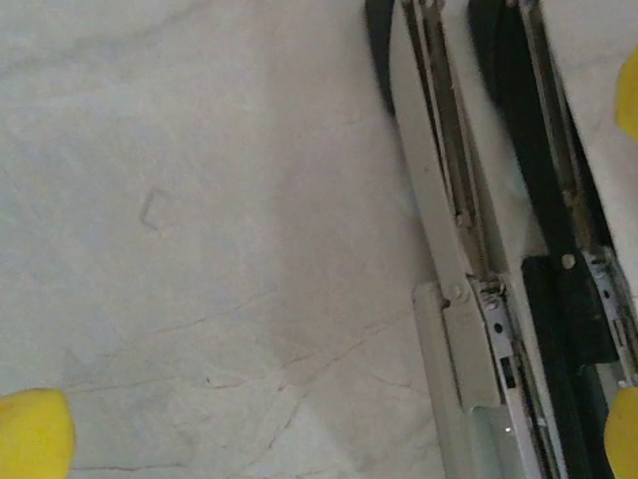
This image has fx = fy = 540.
Question: Which is further into the scene, point (53, 71) or point (509, 10)?
Answer: point (509, 10)

Question: If I'm looking through this camera, how far away is point (120, 192)?
Answer: about 18.3 cm

Question: Quick one: depth of point (242, 110)?
Answer: about 20.6 cm

Question: Tell me how far it is between point (373, 279) and point (53, 71).
Answer: about 13.7 cm

Question: Estimate how far from the lens point (490, 232) is.
Answer: about 19.9 cm

Question: Give me the depth of point (373, 279).
Answer: about 20.7 cm

Question: Tell me the distance from the camera to point (615, 342).
Answer: about 20.3 cm

